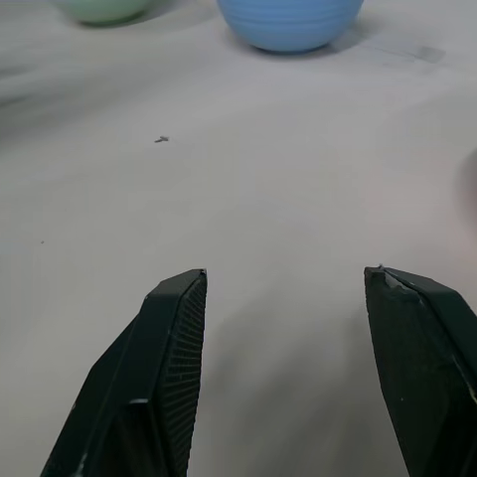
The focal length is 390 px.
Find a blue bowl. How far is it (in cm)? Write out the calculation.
Position in the image: (273, 25)
Opposite edges: (230, 26), (347, 26)
Size in the image = 347 - 230 = 117 px
Physical size ≈ 8.9 cm
Depth = focal length * physical size / size in the image = 390 * 8.9 / 117 = 29.7 cm
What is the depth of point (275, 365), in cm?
11.4
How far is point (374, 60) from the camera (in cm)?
30.8
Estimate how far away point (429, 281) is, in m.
0.083
